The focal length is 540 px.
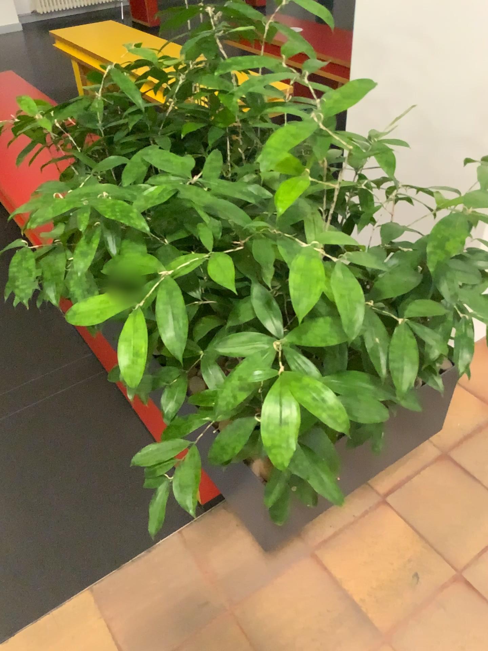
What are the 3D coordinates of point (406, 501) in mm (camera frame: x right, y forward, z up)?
(439, 1444, -489)

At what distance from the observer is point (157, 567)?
4.37 feet

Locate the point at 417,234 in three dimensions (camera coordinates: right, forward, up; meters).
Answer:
(0.44, 1.36, 0.21)

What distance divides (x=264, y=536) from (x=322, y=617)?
0.36 meters

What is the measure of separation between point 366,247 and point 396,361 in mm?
206

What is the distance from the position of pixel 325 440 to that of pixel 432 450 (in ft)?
2.91

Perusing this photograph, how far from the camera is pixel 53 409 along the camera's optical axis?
1750 mm

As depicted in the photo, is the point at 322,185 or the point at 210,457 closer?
the point at 322,185

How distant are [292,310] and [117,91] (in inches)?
26.0

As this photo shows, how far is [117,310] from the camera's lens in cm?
79

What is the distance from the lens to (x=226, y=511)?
57.2 inches

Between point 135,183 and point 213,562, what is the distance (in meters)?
0.95

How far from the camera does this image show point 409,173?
1604mm

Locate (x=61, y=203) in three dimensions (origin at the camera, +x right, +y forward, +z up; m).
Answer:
(-0.27, 0.79, 0.17)

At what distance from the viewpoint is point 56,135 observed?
4.00 feet

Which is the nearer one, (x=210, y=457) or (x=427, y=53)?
(x=210, y=457)

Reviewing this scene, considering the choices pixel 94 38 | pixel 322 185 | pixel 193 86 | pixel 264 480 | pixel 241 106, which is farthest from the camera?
pixel 94 38

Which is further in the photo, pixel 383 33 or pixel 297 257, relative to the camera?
pixel 383 33

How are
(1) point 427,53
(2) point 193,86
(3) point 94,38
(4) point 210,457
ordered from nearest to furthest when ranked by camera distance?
(4) point 210,457 → (2) point 193,86 → (1) point 427,53 → (3) point 94,38

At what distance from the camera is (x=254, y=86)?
0.72 meters

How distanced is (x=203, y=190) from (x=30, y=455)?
3.82ft

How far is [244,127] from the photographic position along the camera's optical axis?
1.21 m

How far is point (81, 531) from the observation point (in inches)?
55.8
